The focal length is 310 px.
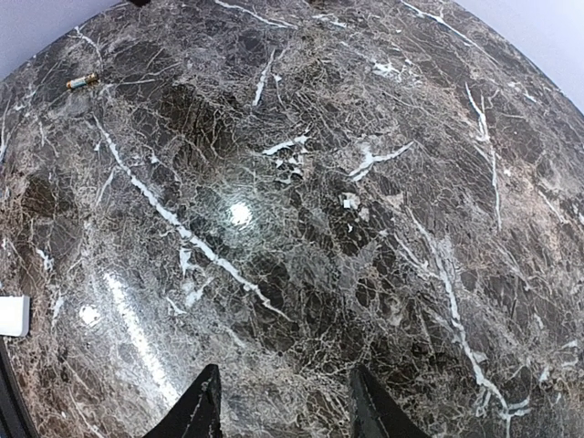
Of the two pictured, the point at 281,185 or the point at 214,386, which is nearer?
the point at 214,386

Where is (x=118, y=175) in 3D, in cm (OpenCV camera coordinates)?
(-14.6, -3.9, 24.8)

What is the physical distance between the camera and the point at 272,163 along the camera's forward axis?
0.807ft

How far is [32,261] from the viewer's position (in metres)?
0.22

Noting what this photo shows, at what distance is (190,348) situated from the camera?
0.20 metres

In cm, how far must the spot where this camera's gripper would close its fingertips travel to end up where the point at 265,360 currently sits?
10.7

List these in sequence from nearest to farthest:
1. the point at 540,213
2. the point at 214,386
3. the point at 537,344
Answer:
the point at 214,386 < the point at 537,344 < the point at 540,213

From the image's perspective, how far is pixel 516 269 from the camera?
205 mm

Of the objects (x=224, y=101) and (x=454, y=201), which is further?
(x=224, y=101)

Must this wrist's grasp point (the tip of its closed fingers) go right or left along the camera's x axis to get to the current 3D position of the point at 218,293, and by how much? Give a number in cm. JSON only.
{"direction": "left", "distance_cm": 4.5}

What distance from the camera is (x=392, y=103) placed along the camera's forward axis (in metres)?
0.27

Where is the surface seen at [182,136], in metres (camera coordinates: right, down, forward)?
(-0.089, -0.074, 0.260)

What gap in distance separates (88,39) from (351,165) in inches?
16.28

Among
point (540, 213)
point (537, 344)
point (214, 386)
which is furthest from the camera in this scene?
point (540, 213)

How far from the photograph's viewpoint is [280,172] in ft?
0.80

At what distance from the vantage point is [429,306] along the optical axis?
200 millimetres

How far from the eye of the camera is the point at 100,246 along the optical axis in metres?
0.22

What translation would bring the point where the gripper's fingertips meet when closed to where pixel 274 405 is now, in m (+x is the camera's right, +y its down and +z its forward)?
(-0.006, 0.070, 0.086)

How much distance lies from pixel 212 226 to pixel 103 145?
0.15 m

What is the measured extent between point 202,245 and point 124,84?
0.22 meters

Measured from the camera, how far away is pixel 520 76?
0.953 ft

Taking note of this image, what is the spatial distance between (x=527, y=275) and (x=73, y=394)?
0.38 metres

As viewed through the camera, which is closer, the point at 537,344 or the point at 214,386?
the point at 214,386

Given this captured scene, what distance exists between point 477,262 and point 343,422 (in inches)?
6.06

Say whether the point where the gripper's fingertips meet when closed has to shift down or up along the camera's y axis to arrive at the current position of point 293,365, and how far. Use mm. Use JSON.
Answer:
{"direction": "down", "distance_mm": 43}

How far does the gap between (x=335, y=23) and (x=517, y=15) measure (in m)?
0.29

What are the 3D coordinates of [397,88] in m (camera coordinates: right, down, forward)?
(0.112, -0.128, 0.275)
